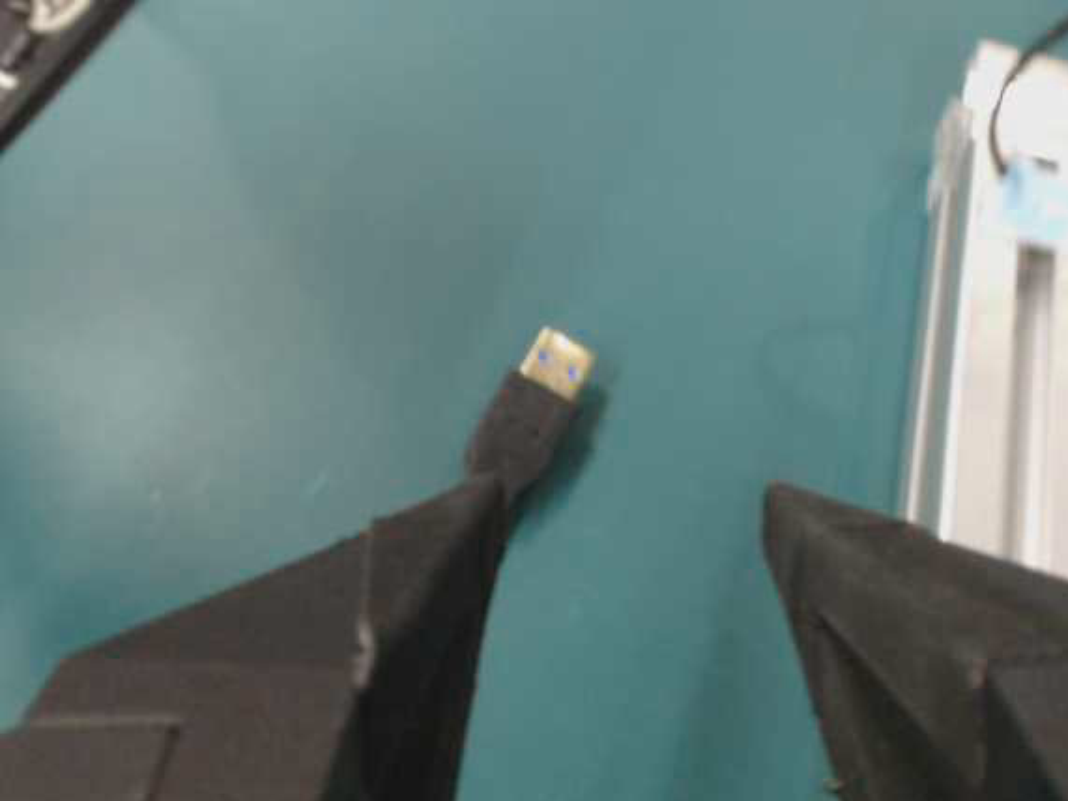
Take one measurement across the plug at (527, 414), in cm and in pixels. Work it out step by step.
Actual size ≈ 1.5 cm
Endpoints: (495, 397), (565, 435)
Apparent size = sqrt((565 - 495)^2 + (435 - 397)^2) = 80 px
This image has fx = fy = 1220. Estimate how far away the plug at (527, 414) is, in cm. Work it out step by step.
Depth = focal length * actual size / apparent size = 1220 * 1.5 / 80 = 22.9 cm
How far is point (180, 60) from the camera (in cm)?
28.2
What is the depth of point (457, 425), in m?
0.24
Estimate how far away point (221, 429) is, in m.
0.23
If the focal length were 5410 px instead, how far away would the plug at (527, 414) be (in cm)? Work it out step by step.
Depth = focal length * actual size / apparent size = 5410 * 1.5 / 80 = 101.4 cm
